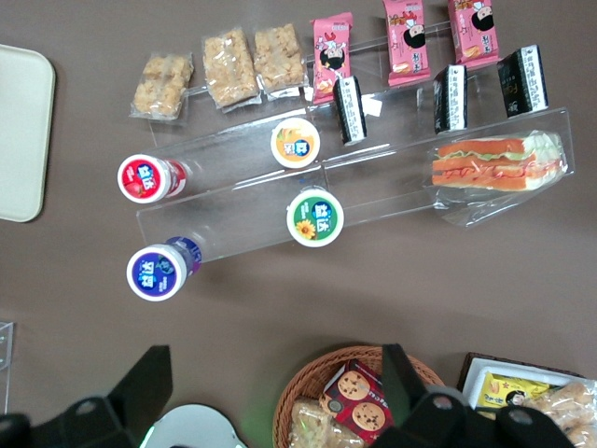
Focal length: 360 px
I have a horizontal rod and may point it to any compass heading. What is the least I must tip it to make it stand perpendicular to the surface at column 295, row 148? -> about 88°
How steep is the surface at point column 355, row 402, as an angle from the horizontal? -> about 11°
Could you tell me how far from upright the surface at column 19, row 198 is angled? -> about 89°
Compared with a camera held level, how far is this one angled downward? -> about 83°
